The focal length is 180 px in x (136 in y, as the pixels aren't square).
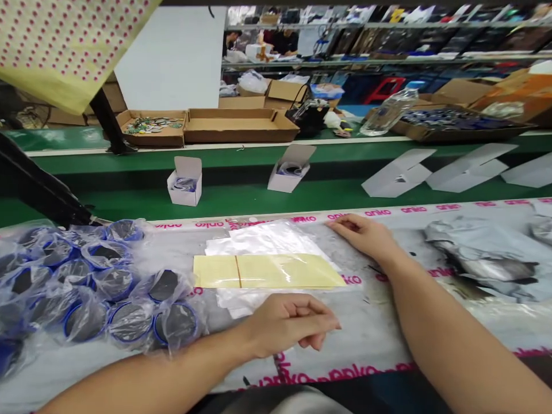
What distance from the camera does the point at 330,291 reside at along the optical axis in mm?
382

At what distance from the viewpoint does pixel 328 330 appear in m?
0.25

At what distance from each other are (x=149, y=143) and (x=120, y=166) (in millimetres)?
157

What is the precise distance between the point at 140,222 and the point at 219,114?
0.81 m

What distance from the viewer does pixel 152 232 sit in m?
0.32

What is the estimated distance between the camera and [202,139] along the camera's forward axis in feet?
2.02

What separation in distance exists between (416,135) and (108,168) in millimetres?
1184

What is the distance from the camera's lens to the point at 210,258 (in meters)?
0.33

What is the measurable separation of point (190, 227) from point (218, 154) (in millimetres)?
408

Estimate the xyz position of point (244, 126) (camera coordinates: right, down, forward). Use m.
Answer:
(-0.112, -0.407, 0.686)

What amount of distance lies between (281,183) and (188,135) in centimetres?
42.1

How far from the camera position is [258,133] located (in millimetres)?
684

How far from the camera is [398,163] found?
0.59 meters

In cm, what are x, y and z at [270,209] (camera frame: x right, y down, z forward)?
(-2.3, 1.0, 68.1)

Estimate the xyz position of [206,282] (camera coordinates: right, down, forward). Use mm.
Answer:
(-116, 178, 300)

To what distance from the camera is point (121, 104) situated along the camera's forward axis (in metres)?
1.12

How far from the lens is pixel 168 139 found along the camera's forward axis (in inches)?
21.61
